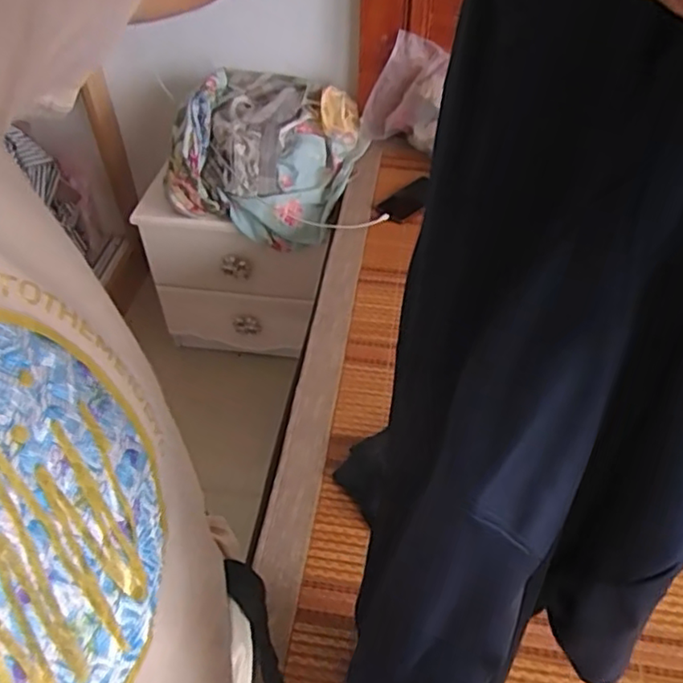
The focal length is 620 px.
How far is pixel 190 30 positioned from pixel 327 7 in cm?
32.4

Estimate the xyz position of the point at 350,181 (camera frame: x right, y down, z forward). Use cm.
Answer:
(2.1, -35.8, 137.9)

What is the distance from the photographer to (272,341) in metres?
1.627

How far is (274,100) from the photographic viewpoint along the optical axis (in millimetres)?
1435

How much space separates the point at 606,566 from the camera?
0.246 metres

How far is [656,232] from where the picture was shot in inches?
6.38

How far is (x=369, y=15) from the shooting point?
4.537 ft

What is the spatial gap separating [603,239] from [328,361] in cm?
84.7

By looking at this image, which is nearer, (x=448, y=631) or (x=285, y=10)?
(x=448, y=631)

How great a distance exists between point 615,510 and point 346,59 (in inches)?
55.78

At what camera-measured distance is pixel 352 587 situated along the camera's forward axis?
0.757 m

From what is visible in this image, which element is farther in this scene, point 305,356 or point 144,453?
point 305,356

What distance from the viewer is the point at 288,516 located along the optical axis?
823 millimetres

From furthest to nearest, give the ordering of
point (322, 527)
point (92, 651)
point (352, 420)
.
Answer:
point (352, 420) → point (322, 527) → point (92, 651)

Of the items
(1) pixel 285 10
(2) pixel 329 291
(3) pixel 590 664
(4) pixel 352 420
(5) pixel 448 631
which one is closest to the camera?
(5) pixel 448 631

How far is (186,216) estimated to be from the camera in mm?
1411

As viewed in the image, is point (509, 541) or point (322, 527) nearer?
point (509, 541)

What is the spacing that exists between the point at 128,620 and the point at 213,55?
57.49 inches

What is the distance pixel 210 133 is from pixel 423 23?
0.537 meters

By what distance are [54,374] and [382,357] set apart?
822 mm

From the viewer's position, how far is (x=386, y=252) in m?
1.201

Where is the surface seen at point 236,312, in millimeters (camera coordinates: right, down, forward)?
(-269, -75, 1582)

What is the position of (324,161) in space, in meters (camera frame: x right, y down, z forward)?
(-0.041, -0.423, 1.448)
